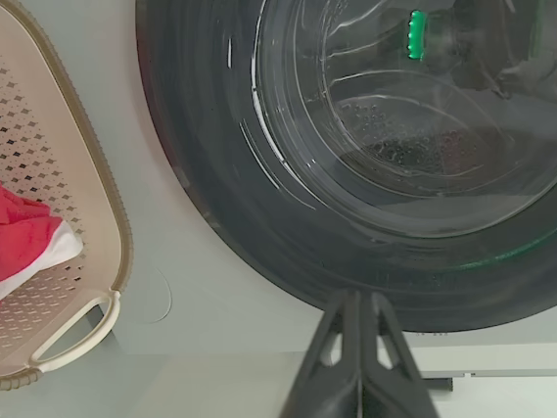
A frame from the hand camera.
Seen from the camera, of the point at x=433, y=290 and the point at x=541, y=12 the further one is the point at x=433, y=290.
The direct distance between the point at x=322, y=276 and the point at x=433, y=290 works out to 11 centimetres.
The range from the camera to the point at x=317, y=290 is 46 centimetres.
